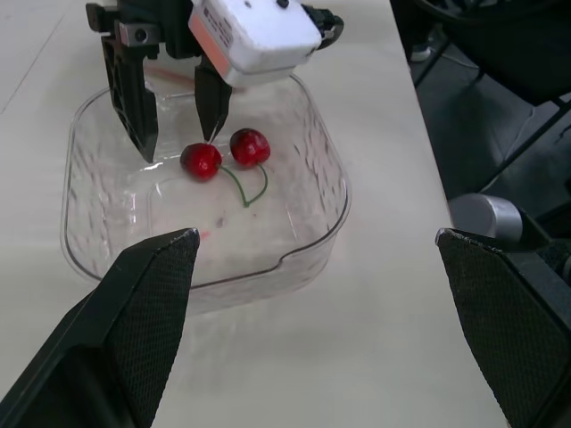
Query: the cherry at 201,158 broader than 10 mm
Answer yes or no.
Result: Yes.
Query: Depth of the cherry at 201,158 from the viewer?
Result: Approx. 268 mm.
Query: Tell me how far into the scene the bowl sits, measured from the camera.
Result: Approx. 253 mm.
